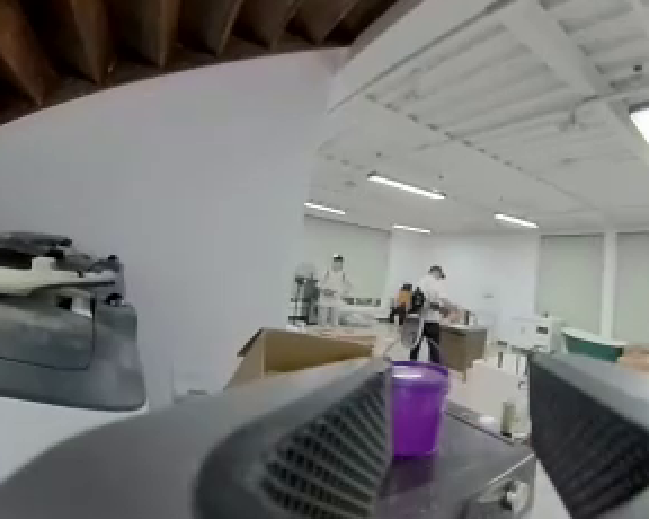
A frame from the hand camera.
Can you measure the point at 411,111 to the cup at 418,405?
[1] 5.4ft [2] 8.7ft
[2] 8.7ft

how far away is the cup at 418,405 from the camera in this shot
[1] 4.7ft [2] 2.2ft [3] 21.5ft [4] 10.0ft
[2] 2.2ft

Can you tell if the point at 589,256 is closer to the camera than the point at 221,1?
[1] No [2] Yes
[1] No

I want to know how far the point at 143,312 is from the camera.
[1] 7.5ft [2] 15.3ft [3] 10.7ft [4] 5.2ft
[4] 5.2ft

